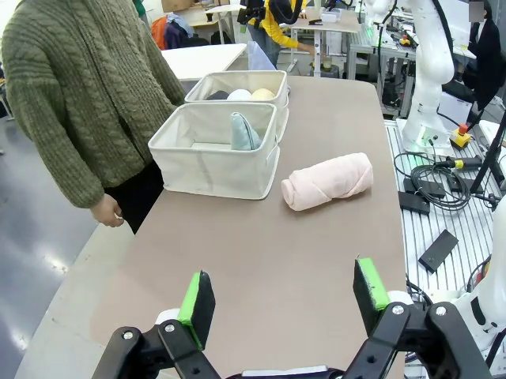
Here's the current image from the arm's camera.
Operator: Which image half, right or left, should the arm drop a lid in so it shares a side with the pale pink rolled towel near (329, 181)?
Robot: right
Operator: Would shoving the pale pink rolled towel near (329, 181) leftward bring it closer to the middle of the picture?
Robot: yes
